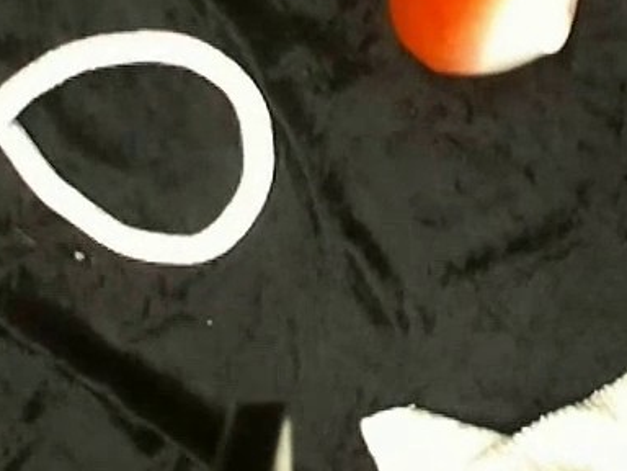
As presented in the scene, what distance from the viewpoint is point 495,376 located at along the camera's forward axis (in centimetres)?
55.6

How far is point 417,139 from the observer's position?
1.802 ft

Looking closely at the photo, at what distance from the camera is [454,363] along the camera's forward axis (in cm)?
56.0

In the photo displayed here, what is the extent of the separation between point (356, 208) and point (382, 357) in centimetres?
7.2

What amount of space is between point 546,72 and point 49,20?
23.9 cm

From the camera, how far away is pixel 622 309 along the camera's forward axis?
1.752ft

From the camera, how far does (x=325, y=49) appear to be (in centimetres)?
55.4

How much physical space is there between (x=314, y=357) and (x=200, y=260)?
0.237ft

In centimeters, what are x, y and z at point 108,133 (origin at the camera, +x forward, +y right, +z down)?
(59.0, -9.8, -4.9)

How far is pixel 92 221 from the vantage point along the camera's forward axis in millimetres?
594

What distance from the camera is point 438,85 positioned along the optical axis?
54.3 cm

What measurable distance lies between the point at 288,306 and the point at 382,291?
0.156ft

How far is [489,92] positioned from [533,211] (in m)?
0.06

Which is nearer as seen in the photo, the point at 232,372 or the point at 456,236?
the point at 456,236

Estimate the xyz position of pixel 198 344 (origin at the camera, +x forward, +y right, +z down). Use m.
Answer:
(0.594, -0.056, 0.054)

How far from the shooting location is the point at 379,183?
557 millimetres

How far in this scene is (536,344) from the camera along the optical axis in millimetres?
548

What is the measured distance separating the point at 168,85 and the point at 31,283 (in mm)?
125

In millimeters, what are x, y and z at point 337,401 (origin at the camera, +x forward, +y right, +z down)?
(579, 12, 81)
